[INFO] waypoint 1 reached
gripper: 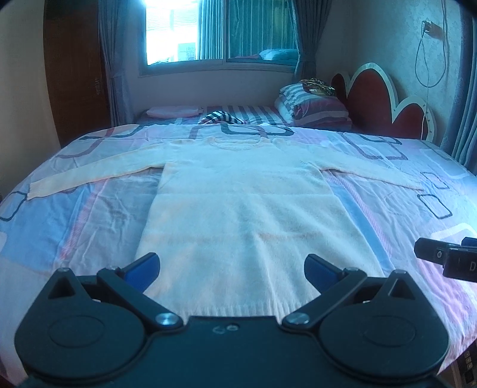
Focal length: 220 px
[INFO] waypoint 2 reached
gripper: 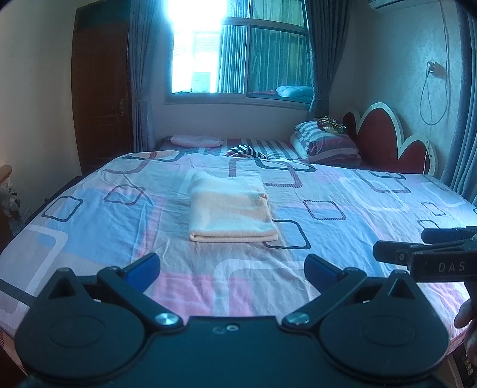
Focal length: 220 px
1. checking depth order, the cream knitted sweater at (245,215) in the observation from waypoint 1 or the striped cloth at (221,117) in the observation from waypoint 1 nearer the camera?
Between the cream knitted sweater at (245,215) in the observation from waypoint 1 and the striped cloth at (221,117) in the observation from waypoint 1, the one more in the foreground is the cream knitted sweater.
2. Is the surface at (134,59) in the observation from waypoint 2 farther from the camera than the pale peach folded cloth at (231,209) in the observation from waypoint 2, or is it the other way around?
Of the surface at (134,59) in the observation from waypoint 2 and the pale peach folded cloth at (231,209) in the observation from waypoint 2, the one with the larger depth is the surface at (134,59) in the observation from waypoint 2.
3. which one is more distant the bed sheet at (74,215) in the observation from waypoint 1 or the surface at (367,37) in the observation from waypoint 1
Of the bed sheet at (74,215) in the observation from waypoint 1 and the surface at (367,37) in the observation from waypoint 1, the more distant from the viewpoint is the surface at (367,37) in the observation from waypoint 1.
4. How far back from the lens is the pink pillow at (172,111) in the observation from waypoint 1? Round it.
The camera is separated from the pink pillow at (172,111) in the observation from waypoint 1 by 1.8 metres.
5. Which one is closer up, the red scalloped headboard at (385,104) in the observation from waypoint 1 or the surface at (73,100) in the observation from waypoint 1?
Between the red scalloped headboard at (385,104) in the observation from waypoint 1 and the surface at (73,100) in the observation from waypoint 1, the one that comes first in depth is the red scalloped headboard at (385,104) in the observation from waypoint 1.
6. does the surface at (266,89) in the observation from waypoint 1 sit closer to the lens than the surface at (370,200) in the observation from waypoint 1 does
no
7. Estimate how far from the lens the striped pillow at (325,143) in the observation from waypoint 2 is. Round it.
The camera depth at the striped pillow at (325,143) in the observation from waypoint 2 is 1.7 metres.
